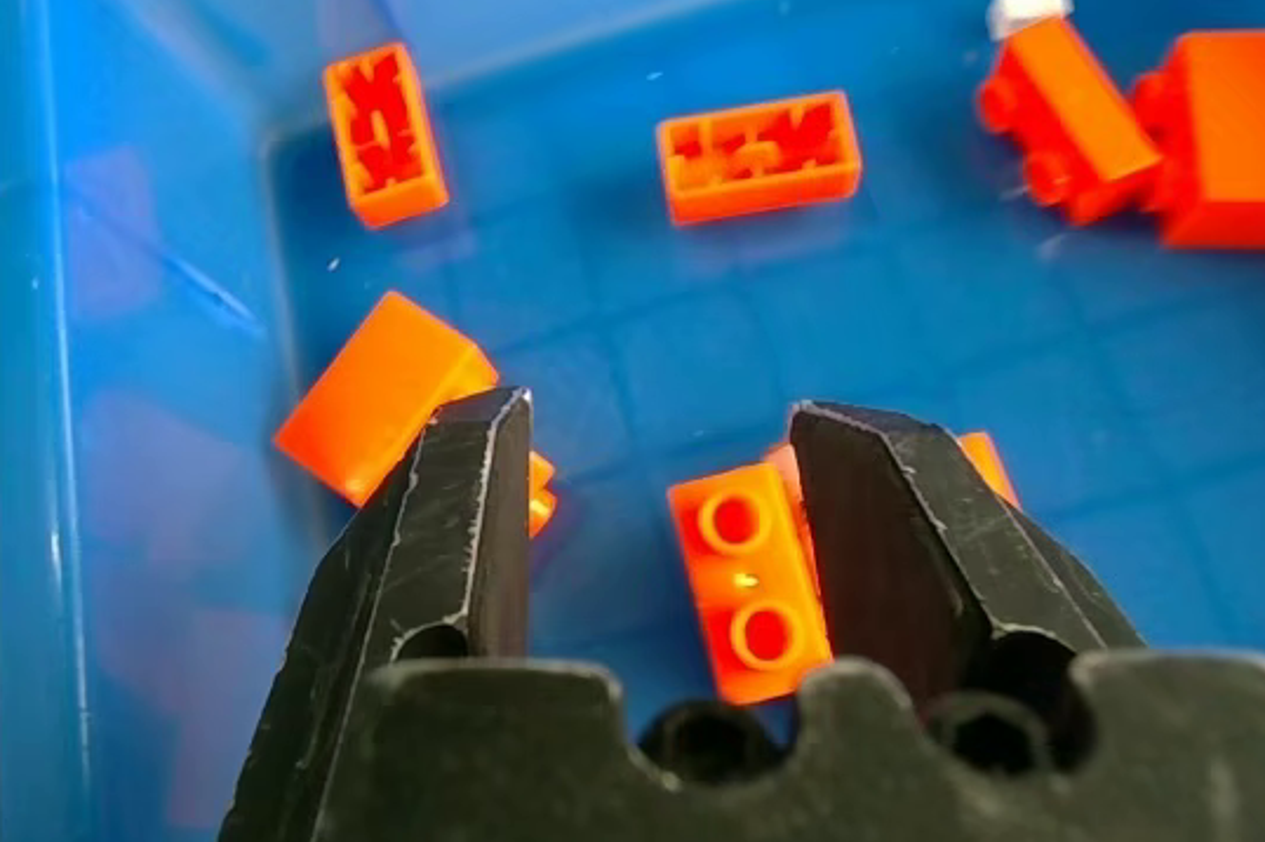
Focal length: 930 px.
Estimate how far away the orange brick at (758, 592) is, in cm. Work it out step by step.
Actual span ≈ 3.4 cm
Opposite edges: (727, 471), (785, 694)
Span in pixels = sqrt((785 - 727)^2 + (694 - 471)^2) = 230 px
Depth = focal length * actual span / span in pixels = 930 * 3.4 / 230 = 13.7 cm
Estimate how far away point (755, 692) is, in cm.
13.2
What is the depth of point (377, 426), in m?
0.161
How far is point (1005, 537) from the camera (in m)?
0.071
